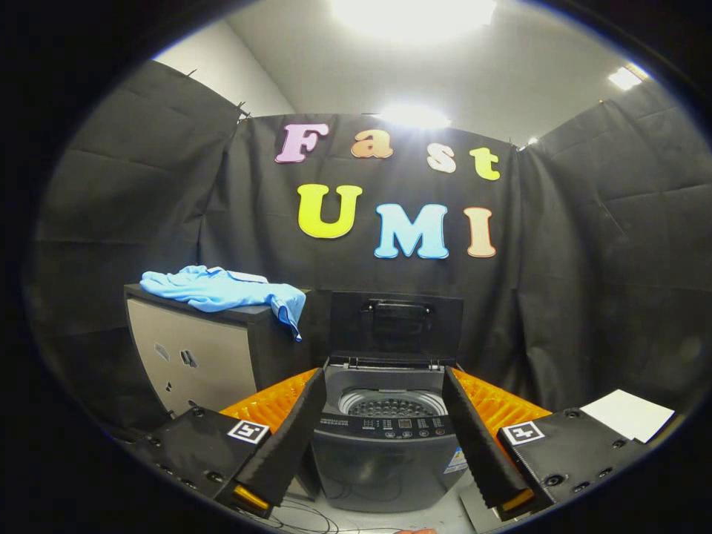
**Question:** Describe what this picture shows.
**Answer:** A fisheye view past a two-fingered gripper shows an open top-loading washing machine, a cabinet with a light blue garment on top, and colorful letters reading "Fast UMI" on a black cloth backdrop.

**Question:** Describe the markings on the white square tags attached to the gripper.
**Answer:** The white square tags carry black, blocky marker patterns.

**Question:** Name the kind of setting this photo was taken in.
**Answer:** An indoor space with black curtains

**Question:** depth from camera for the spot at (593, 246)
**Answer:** 630 mm

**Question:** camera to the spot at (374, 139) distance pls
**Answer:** 1232 mm

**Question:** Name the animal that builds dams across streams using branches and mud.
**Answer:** The beaver

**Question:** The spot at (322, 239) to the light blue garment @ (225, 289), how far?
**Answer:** 827 mm

